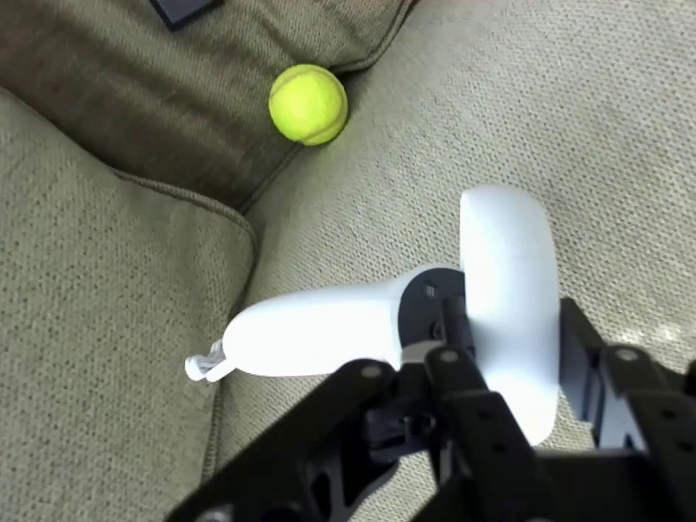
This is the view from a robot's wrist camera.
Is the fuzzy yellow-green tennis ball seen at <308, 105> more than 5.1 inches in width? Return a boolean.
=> false
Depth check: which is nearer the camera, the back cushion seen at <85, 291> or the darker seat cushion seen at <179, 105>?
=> Should be the back cushion.
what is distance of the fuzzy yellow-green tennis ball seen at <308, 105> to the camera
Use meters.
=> I'd estimate 0.410 meters.
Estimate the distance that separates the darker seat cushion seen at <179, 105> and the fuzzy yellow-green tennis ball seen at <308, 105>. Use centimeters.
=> It's about 10.3 centimeters.
